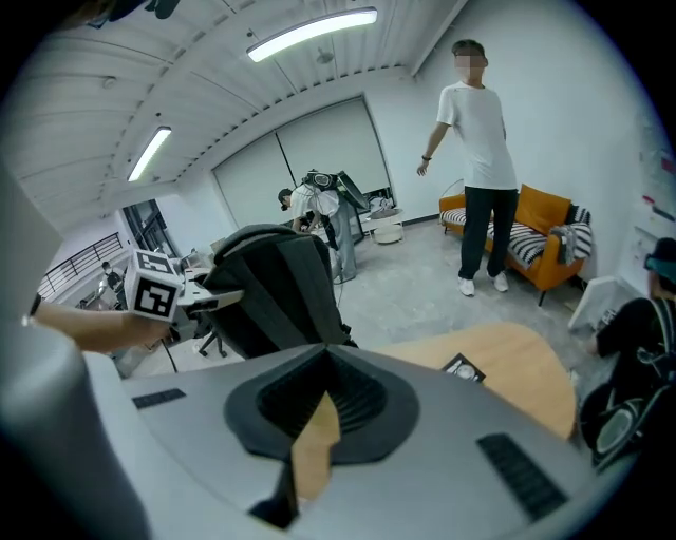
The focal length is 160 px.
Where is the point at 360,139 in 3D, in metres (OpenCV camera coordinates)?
(0.490, -2.273, 2.330)

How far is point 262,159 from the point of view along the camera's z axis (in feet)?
8.428

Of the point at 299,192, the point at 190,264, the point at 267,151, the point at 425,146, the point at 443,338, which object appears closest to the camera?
the point at 443,338

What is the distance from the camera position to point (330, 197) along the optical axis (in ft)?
4.763

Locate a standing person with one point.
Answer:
[479, 158]

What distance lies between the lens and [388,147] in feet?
7.290

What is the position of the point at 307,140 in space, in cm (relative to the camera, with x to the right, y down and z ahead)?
(-44.4, -230.1, 239.1)

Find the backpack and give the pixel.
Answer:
[278,282]

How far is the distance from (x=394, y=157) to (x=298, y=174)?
1.733 m

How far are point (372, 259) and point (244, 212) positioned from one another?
9.343 feet

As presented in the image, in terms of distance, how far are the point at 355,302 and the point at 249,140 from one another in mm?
3364

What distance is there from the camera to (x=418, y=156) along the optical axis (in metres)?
2.193

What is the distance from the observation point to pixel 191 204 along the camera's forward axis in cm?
289.8

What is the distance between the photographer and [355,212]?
8.455 ft

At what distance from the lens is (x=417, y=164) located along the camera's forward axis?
2.256 meters

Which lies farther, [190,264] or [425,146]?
[190,264]

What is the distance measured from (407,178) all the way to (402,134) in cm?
77.2

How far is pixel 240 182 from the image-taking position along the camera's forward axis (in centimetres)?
279.3

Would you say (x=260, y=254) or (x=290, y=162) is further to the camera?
(x=290, y=162)
